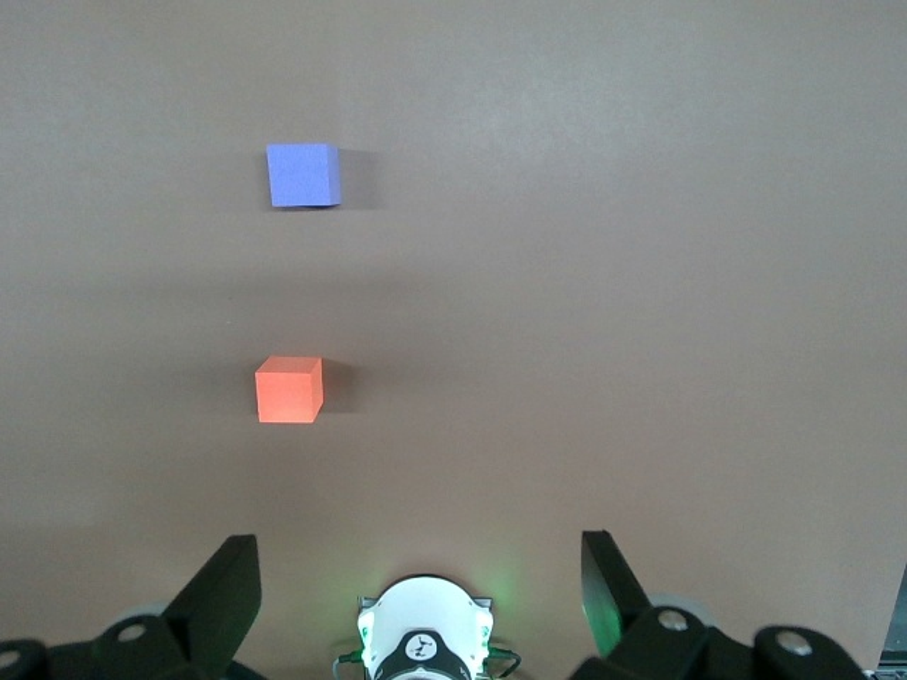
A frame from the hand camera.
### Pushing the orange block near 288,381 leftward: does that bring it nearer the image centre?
No

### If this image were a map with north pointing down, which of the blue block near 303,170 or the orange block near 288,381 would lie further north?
The orange block

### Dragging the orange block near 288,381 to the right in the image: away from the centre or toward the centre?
Toward the centre

